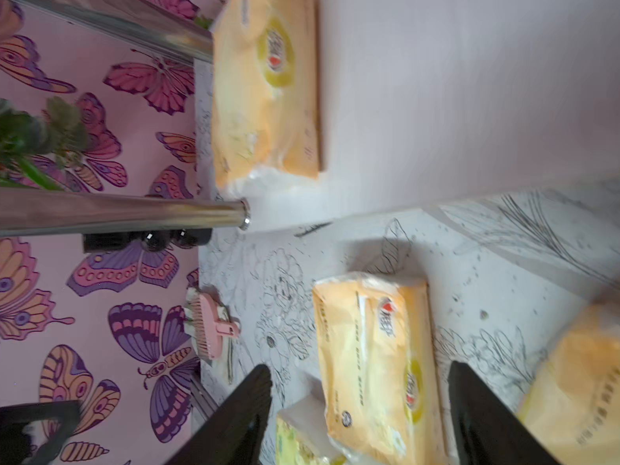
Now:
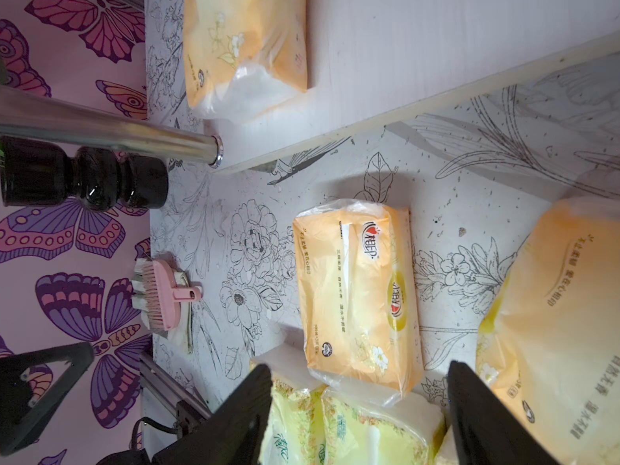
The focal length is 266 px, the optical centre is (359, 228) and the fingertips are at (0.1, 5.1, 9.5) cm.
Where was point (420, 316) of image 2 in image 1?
[441, 398]
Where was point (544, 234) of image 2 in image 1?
[572, 357]
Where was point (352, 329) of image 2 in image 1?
[370, 404]
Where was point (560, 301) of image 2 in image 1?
[591, 442]
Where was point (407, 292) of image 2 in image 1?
[424, 378]
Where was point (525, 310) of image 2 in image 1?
[551, 439]
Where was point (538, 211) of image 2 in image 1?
[569, 307]
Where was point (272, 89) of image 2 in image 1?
[285, 178]
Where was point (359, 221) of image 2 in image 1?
[375, 296]
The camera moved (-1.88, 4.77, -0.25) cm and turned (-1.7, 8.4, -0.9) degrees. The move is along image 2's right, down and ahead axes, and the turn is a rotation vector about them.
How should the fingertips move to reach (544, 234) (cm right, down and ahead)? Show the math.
Same point in image 1: (572, 357)
Lens distortion: small
With the camera's turn undone = (572, 357) rotated by (1.7, -8.4, 0.9) degrees = (510, 338)
Parallax in y = 338 - 234 = 104 px
Pixels from centre = 338 - 228 = 110 px
Depth = (focal length × move down - pixels from centre × move ahead) / parallax = (266 × 4.77 - 110 × (-0.25)) / 104 = (1268.82 - (-27.5)) / 104 = 1296.32 / 104 = 12.5 cm
Right of the camera = (x - centre x) × depth / focal length = (544 - 359) × 12.5 / 266 = 8.7 cm
Down from the camera = (y - centre y) × depth / focal length = (234 - 228) × 12.5 / 266 = 0.3 cm
From the fingertips = (right, down, depth) - fingertips = (8.7, 0.3, 12.5) - (0.1, 5.1, 9.5) = (8.6, -4.8, 3.0) cm
Between the fingers? no
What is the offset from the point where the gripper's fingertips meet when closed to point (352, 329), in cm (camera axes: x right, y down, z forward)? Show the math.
Same point in image 1: (370, 404)
Lens distortion: small
With the camera's turn undone = (370, 404) rotated by (1.7, -8.4, 0.9) degrees = (328, 394)
Parallax in y = 394 - 329 = 65 px
Pixels from centre = 394 - 228 = 166 px
Depth = (focal length × move down - pixels from centre × move ahead) / parallax = (266 × 4.77 - 166 × (-0.25)) / 65 = (1268.82 - (-41.5)) / 65 = 1310.32 / 65 = 20.2 cm
Right of the camera ≈ -0.6 cm
Down from the camera ≈ 7.1 cm
From the fingertips = (right, down, depth) - fingertips = (-0.6, 7.1, 20.2) - (0.1, 5.1, 9.5) = (-0.7, 2.0, 10.7) cm
Between the fingers? no
